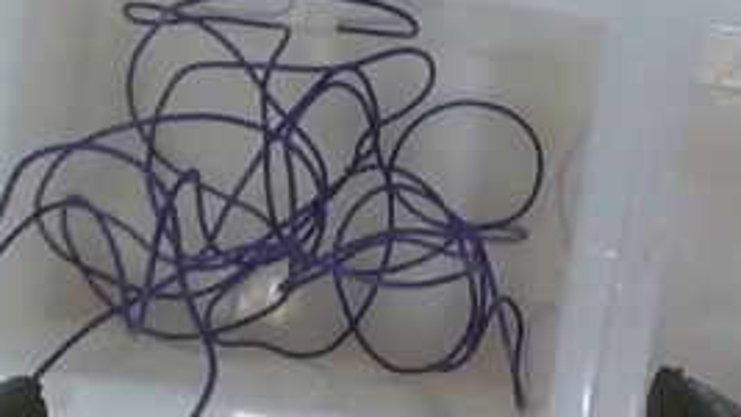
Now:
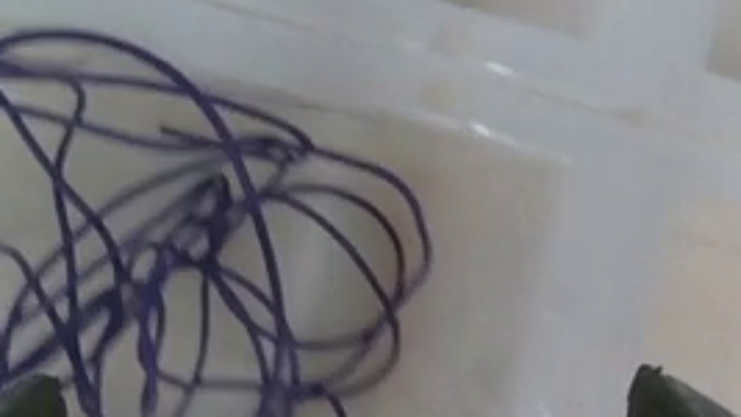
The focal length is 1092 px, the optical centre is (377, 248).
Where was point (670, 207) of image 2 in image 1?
[700, 42]
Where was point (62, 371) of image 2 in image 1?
[292, 238]
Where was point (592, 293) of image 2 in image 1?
[642, 112]
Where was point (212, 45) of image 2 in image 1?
out of view
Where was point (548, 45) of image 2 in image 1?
out of view
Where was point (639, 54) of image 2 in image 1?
out of view
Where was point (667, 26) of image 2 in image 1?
out of view
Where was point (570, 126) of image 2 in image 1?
out of view
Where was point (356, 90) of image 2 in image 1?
out of view
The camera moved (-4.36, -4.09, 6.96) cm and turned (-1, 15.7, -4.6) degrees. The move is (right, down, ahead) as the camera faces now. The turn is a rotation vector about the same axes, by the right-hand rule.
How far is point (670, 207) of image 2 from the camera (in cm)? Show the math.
In image 1: (700, 42)
Lens distortion: small
With the camera's turn undone = (700, 42) rotated by (1, -15.7, 4.6) degrees = (408, 45)
Disparity in x = 408 - 670 = -262 px
Pixels from centre = 408 - 377 = 31 px
Depth = (focal length × move right - pixels from centre × move ahead) / disparity = (1092 × (-4.36) - 31 × 6.96) / (-262) = (-4761.12 - 215.76) / (-262) = -4976.88 / (-262) = 19.0 cm
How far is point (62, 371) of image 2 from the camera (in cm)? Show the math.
In image 1: (292, 238)
Lens distortion: small
With the camera's turn undone = (292, 238) rotated by (1, -15.7, 4.6) degrees = (-21, 198)
Disparity in y = 198 - 371 = -173 px
Pixels from centre = 198 - 248 = -50 px
Depth = (focal length × move down - pixels from centre × move ahead) / disparity = (1092 × (-4.09) - (-50) × 6.96) / (-173) = (-4466.28 - (-348)) / (-173) = -4118.28 / (-173) = 23.8 cm
